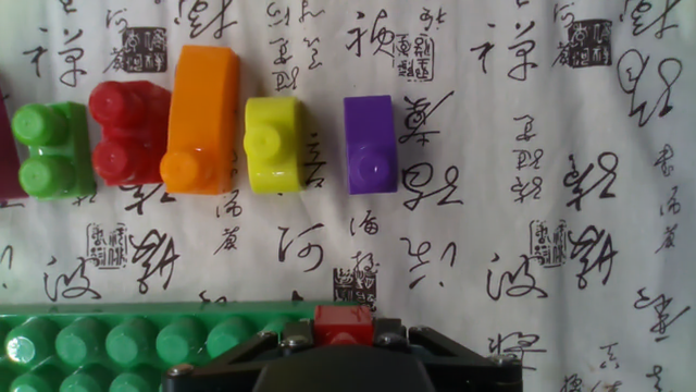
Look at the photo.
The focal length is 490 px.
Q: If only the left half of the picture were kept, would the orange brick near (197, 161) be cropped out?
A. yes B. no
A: B. no
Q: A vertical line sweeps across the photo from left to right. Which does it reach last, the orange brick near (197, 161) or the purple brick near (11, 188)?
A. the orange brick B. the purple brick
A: A. the orange brick
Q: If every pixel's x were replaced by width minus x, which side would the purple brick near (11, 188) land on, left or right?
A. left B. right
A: B. right
